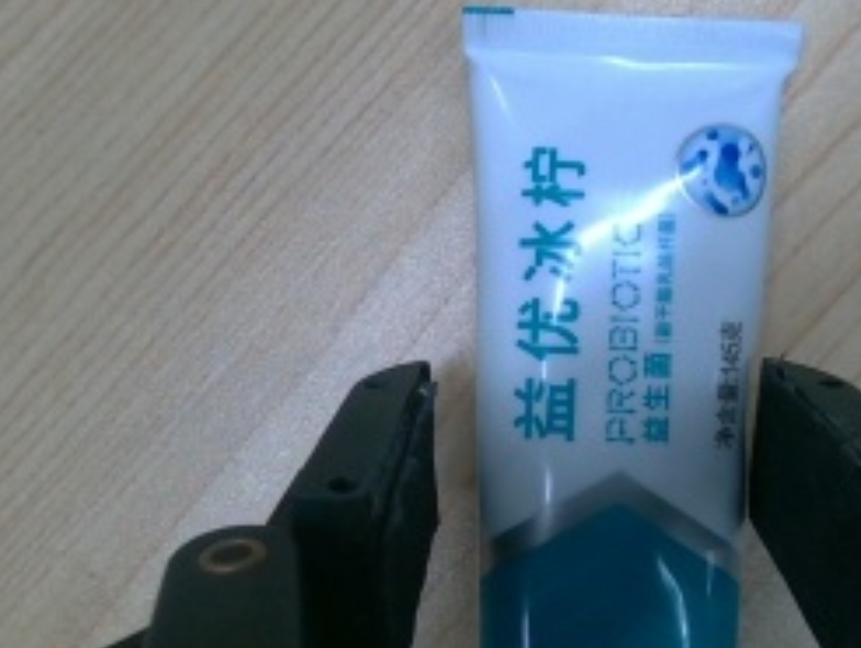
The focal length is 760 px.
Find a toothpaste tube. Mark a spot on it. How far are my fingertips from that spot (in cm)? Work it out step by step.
Where the fingertips would meet: at (579, 428), depth ≈ 11.4 cm
Toothpaste tube: at (624, 103), depth ≈ 10.0 cm
Forward = object depth − fingertip depth = 10.0 − 11.4 = -1.4 cm
Right of the fingertips ≈ 0.5 cm
Down from the fingertips ≈ -4.4 cm
Total distance = √(forward² + right² + down²) = √((-1.4)² + 0.5² + (-4.4)²) = 4.6 cm
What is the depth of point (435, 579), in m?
0.118
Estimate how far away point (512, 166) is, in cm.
10.1
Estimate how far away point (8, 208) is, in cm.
11.9
